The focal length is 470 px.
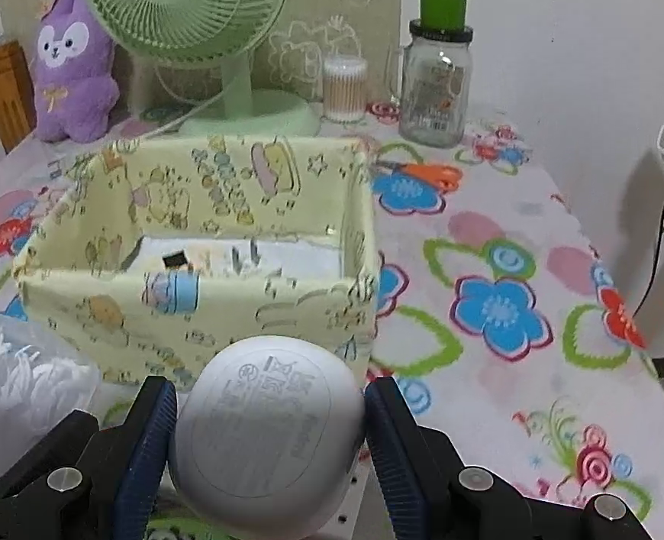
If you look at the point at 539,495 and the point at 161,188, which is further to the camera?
the point at 161,188

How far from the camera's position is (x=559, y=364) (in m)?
0.300

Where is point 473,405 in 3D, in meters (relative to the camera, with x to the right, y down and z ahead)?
(0.090, 0.083, 0.277)

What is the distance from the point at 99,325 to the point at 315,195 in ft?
0.600

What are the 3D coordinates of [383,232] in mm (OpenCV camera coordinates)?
(45, -32, 406)

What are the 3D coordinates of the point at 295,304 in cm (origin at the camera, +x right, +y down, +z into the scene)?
(-1.7, 1.6, 21.6)

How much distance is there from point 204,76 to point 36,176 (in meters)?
0.272

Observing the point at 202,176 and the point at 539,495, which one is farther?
the point at 202,176

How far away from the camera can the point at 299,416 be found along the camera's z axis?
0.105 meters

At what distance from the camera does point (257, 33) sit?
1.317ft

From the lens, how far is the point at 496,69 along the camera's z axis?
607 mm

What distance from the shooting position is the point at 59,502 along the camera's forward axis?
6.3 cm

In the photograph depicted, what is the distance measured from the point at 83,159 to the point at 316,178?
34.4 cm

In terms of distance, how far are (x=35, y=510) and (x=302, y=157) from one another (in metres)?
0.297

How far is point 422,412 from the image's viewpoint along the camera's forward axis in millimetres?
274

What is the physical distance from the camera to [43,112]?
1.720 feet

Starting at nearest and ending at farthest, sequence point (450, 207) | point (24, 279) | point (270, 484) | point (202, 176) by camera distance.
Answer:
point (270, 484) < point (24, 279) < point (202, 176) < point (450, 207)

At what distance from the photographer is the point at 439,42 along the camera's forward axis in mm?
454

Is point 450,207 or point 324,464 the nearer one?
point 324,464

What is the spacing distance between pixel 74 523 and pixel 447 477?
0.067 m

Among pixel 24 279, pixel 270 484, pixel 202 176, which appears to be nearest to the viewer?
pixel 270 484

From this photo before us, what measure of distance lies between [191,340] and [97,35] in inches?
19.10

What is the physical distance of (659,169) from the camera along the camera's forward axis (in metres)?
0.695
